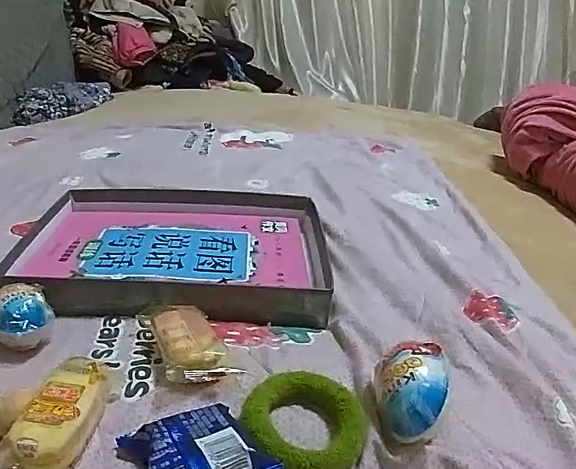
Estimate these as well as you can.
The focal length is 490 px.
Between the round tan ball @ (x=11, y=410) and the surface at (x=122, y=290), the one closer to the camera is the round tan ball @ (x=11, y=410).
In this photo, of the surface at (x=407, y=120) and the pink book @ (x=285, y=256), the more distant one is the surface at (x=407, y=120).
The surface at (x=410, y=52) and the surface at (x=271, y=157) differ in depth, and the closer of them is the surface at (x=271, y=157).
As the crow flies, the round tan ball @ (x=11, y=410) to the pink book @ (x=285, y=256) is 12.9 in.
